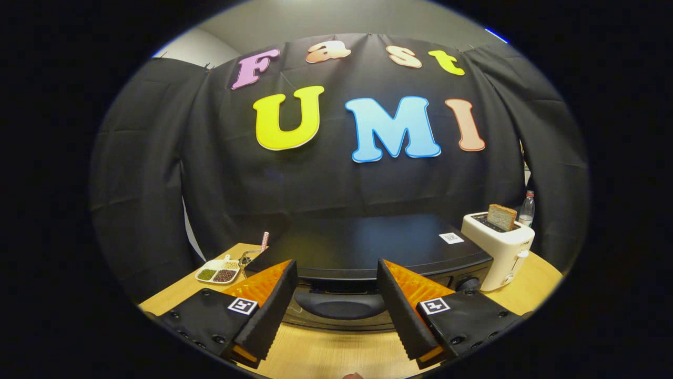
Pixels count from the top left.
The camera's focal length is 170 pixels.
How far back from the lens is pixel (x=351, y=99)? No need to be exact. I'd estimate 0.61 metres.
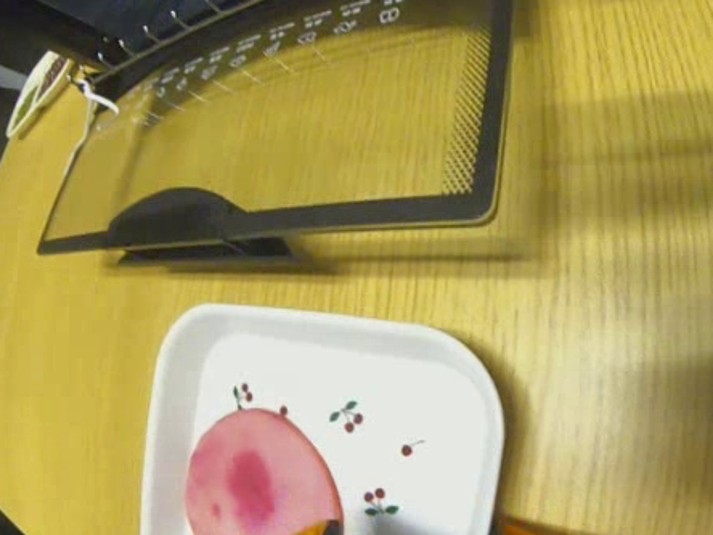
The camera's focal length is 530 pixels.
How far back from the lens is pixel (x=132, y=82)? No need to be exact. I'd estimate 0.26 metres.
